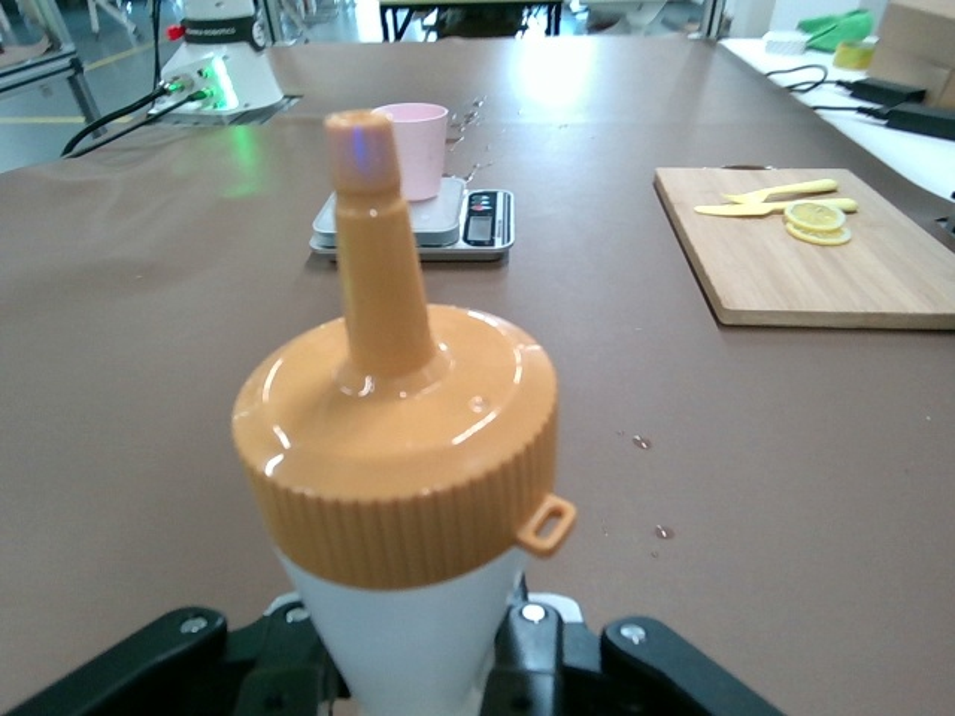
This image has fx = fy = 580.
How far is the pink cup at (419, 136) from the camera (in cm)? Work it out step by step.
Actual size ≈ 9.5 cm
Endpoints: (409, 103), (438, 193)
Size in the image = √((438 - 409)² + (193 - 103)²) = 95 px
Distance from the camera = focal length · actual size / size in the image = 580 · 9.5 / 95 = 58.0 cm
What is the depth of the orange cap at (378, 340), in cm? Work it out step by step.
Actual size ≈ 6.1 cm
Endpoints: (326, 123), (436, 581)
Size in the image = √((436 - 326)² + (581 - 123)²) = 471 px
Distance from the camera = focal length · actual size / size in the image = 580 · 6.1 / 471 = 7.5 cm
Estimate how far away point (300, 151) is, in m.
0.859
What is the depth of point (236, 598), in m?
0.297
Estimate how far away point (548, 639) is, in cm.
11.0
